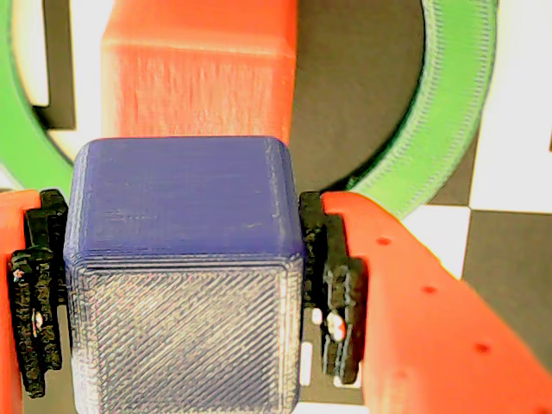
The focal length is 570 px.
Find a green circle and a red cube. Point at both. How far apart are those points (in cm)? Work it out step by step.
Green circle: pixel (448, 112), depth ~ 9.8 cm
Red cube: pixel (199, 69), depth ~ 8.5 cm
Gap across the image ~ 4.2 cm
Depth gap = 9.8 - 8.5 = 1.3 cm
Distance = sqrt(gap across the image**2 + depth gap**2) = sqrt(4.2**2 + 1.3**2) = 4.4 cm
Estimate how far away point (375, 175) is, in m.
0.103
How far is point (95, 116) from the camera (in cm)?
10.0
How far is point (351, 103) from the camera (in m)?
0.100
